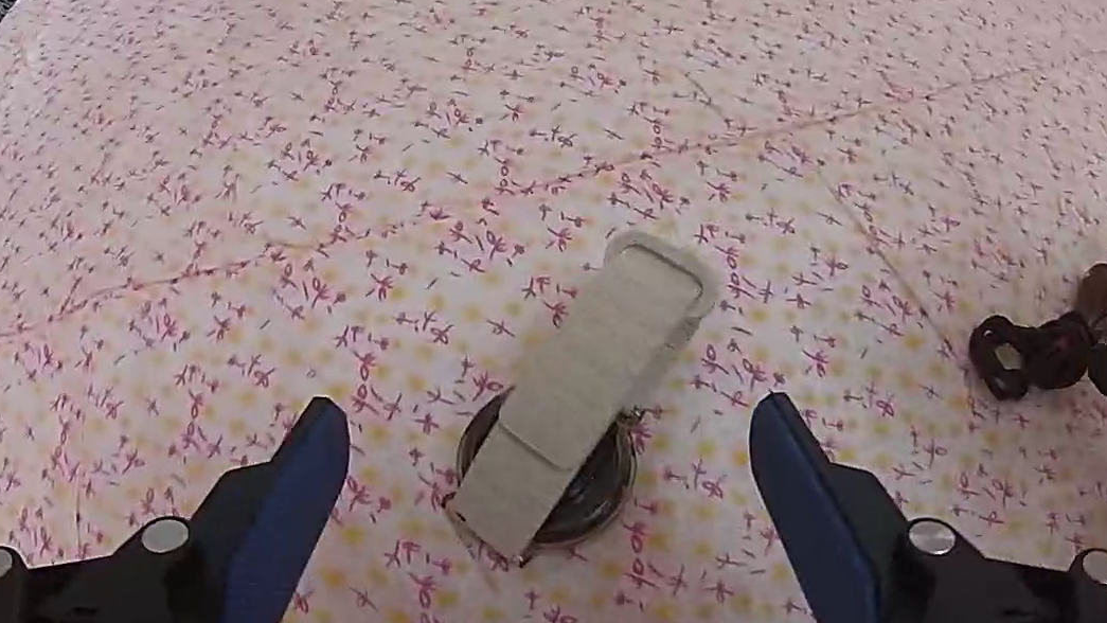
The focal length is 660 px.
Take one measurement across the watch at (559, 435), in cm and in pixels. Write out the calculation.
Actual size ≈ 8.2 cm
Edge pixels: (499, 553), (662, 238)
Size in the image = √((662 - 499)² + (553 - 238)²) = 355 px
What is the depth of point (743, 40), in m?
0.26
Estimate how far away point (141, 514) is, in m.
0.15
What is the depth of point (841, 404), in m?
0.17
